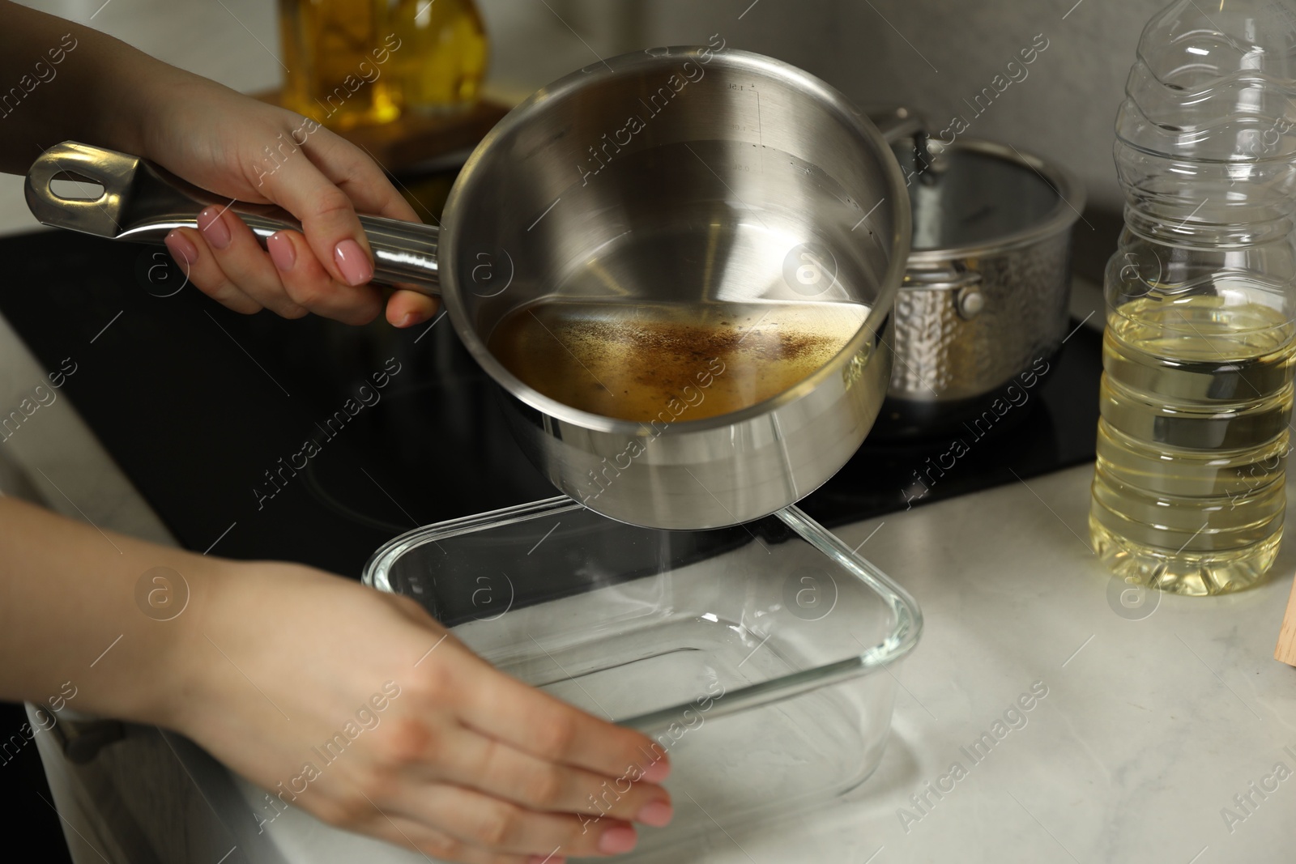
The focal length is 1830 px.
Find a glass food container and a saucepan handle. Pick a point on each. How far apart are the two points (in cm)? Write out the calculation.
Glass food container: pixel (684, 641), depth ≈ 71.1 cm
Saucepan handle: pixel (178, 203), depth ≈ 67.1 cm
Gap across the image ≈ 24.9 cm
Depth gap = 71.1 - 67.1 = 4.0 cm
Total distance = √(gap across the image² + depth gap²) = √(24.9² + 4.0²) = 25.2 cm
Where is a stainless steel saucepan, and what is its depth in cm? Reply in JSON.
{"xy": [637, 242], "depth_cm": 67.8}
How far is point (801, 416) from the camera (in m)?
0.58
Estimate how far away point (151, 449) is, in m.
0.83
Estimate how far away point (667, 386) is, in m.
0.61
